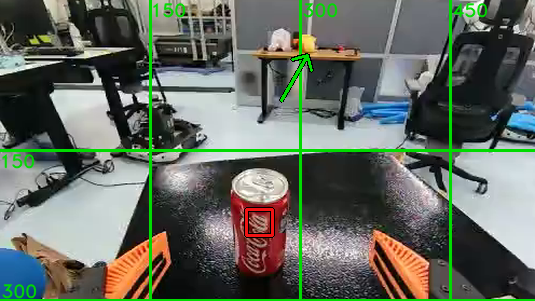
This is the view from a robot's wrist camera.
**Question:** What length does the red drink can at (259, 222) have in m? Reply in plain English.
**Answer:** close to 0.12 meters

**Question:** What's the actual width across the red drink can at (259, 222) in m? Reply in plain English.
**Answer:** About 0.05 meters, judging by the image.

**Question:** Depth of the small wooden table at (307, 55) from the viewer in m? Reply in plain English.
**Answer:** 2.31 meters from the camera.

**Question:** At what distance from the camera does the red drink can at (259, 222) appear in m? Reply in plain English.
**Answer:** It's 0.24 meters away.

